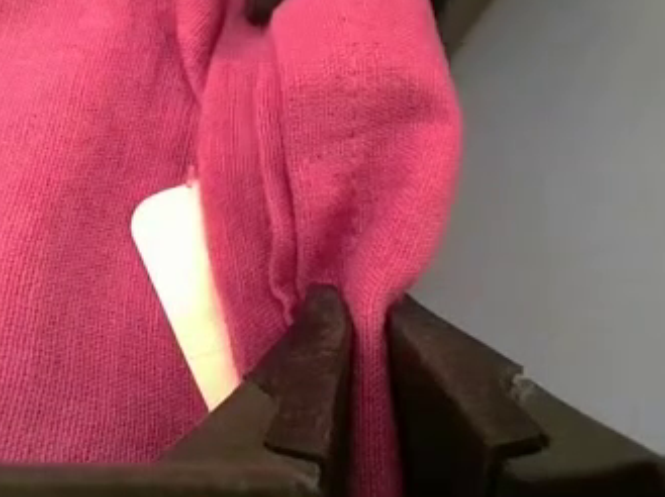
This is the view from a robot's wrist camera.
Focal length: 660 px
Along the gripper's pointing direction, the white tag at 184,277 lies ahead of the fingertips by 1.0 cm.
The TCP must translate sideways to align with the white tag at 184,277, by 3.0 cm to the left.
